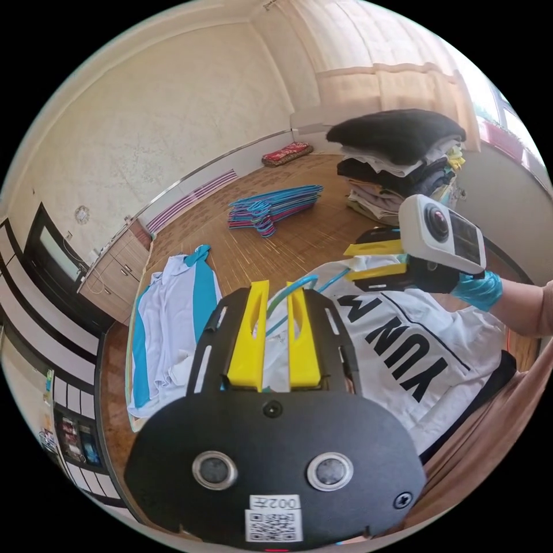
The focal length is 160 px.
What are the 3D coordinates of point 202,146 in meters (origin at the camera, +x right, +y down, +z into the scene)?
(-0.852, -1.494, 1.328)

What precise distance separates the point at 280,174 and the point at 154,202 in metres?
1.43

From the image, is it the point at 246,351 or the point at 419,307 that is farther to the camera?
the point at 419,307

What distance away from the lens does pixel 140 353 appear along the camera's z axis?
1.528 feet

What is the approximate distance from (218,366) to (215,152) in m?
2.15

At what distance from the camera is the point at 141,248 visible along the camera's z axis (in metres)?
1.28

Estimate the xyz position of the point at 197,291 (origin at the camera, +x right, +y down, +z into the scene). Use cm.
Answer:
(-30.8, 4.1, 57.5)

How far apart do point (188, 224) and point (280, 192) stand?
3.260ft

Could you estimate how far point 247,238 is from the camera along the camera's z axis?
694mm

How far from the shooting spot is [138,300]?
0.70m

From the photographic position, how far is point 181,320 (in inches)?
19.96

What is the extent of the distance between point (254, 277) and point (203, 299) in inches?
7.89

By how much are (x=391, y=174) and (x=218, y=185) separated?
187.1 centimetres

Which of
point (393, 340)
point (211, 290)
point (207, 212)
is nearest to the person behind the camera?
point (393, 340)

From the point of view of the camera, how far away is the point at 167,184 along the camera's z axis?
4.501 ft

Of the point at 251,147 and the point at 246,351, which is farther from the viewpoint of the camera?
the point at 251,147

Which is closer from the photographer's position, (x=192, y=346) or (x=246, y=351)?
(x=246, y=351)

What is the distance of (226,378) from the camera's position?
0.202ft

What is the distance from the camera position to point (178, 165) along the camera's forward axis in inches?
52.03

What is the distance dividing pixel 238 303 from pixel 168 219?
2.06m

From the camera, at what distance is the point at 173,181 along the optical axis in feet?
4.56

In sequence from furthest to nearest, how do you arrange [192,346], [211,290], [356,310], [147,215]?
[147,215] → [211,290] → [192,346] → [356,310]

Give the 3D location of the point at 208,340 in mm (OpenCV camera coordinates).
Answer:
(-35, 31, 75)
